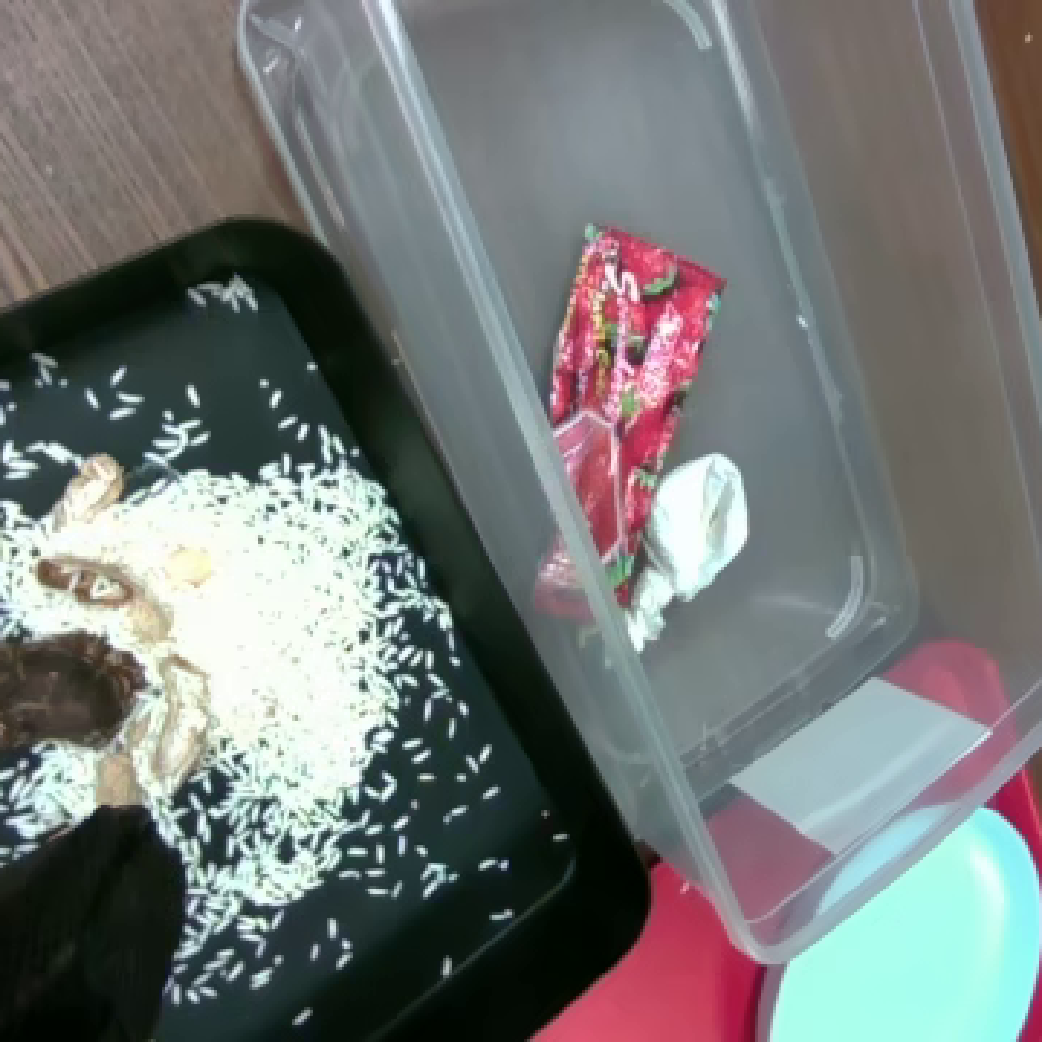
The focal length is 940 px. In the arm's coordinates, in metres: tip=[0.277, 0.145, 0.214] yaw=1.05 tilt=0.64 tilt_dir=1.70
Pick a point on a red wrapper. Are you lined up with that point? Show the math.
Red wrapper: at (644, 293)
Spot straight below the gripper: (255, 574)
Offset right in the image ≈ 0.129 m
Offset up in the image ≈ 0.094 m
Image right, in the arm's axes = (cos(yaw), sin(yaw)) = (cos(1.05), sin(1.05)) = (0.498, 0.867)
Image up, in the arm's axes = (-sin(yaw), cos(yaw)) = (-0.867, 0.498)
Move = offset right × image right + offset up × image up = 0.129 × (0.498, 0.867) + 0.094 × (-0.867, 0.498) = (-0.017, 0.159) m
New position = tip + move = (0.277, 0.145) + (-0.017, 0.159) = (0.260, 0.304) m
Distance to move = √((-0.017)² + 0.159²) = 0.160 m
Lined up (within 0.02 m)? 0.160 ≥ 0.02, so no
